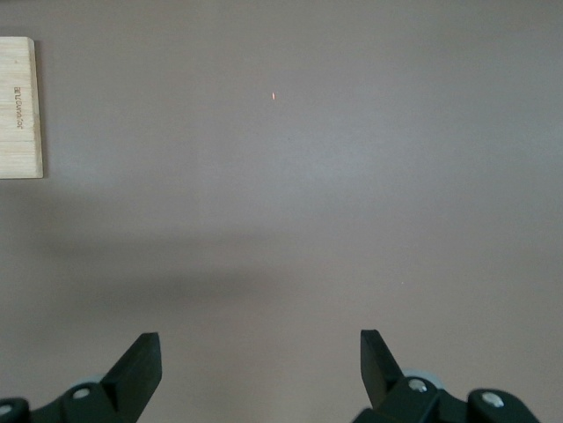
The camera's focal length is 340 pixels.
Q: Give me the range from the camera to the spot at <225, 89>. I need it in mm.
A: about 600 mm
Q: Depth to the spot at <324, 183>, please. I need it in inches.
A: about 24.3 in
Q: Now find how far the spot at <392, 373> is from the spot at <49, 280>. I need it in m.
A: about 0.690 m
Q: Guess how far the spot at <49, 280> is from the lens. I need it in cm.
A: about 61.9 cm
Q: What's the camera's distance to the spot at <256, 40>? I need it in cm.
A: about 59.5 cm
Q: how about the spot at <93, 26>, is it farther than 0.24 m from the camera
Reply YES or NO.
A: YES
